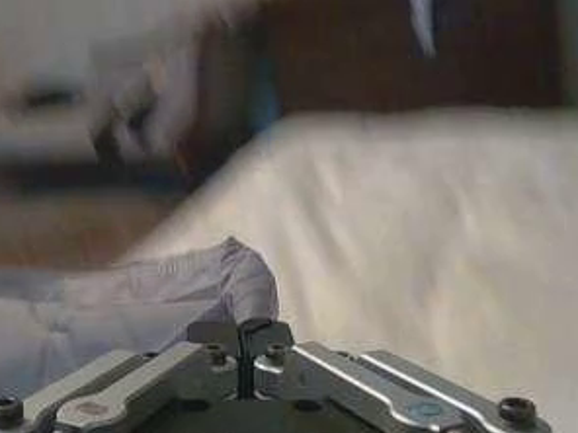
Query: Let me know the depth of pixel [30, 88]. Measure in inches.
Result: 171.8 inches
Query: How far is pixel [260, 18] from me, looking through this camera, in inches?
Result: 127.7 inches
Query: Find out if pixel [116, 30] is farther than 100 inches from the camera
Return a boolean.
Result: True
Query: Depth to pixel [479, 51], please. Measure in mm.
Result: 3017 millimeters
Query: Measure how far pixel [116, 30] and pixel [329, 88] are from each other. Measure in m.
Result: 1.443 meters
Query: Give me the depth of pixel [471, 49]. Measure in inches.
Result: 119.0 inches
